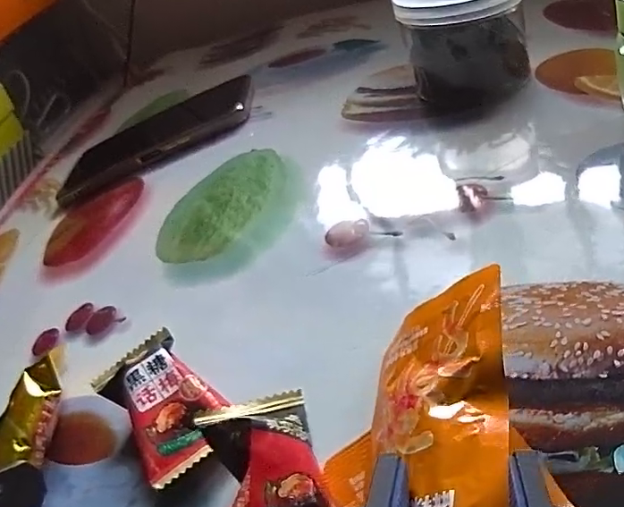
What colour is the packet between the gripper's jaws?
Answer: The packet between the jaws is orange.
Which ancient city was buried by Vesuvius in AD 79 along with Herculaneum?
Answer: Pompeii was buried by the eruption of Vesuvius in AD 79.
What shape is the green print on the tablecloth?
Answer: An elongated oval.
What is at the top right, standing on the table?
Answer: It is a clear jar with a pale lid and dark contents.
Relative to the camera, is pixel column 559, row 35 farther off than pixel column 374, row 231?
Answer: yes
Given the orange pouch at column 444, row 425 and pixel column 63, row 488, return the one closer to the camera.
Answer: the orange pouch at column 444, row 425
